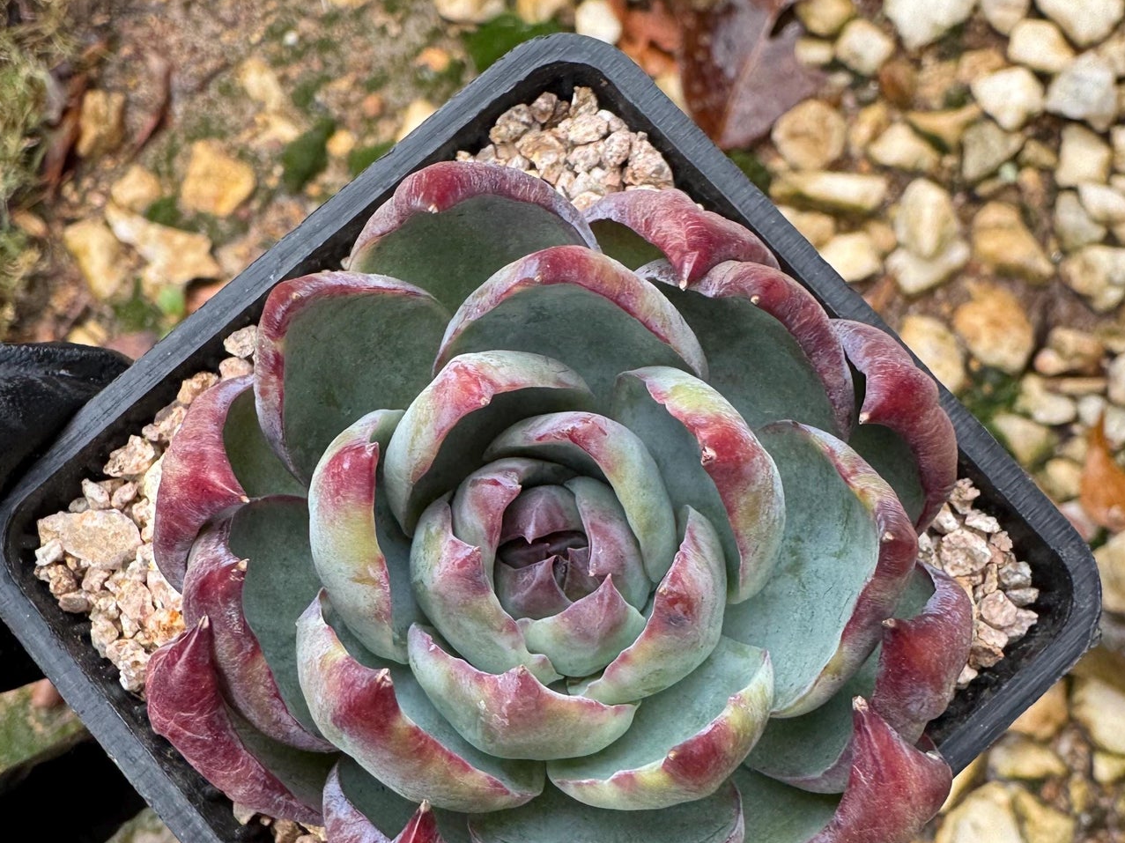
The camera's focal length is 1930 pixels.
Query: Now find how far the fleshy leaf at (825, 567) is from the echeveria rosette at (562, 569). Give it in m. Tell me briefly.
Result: About 0.028 m.
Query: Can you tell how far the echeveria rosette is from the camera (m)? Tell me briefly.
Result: It's roughly 0.207 m from the lens.
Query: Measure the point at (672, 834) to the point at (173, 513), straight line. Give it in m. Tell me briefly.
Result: Close to 0.062 m.
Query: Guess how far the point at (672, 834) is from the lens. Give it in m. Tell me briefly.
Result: The point at (672, 834) sits about 0.205 m away.
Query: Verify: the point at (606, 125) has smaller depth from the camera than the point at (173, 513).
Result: nope
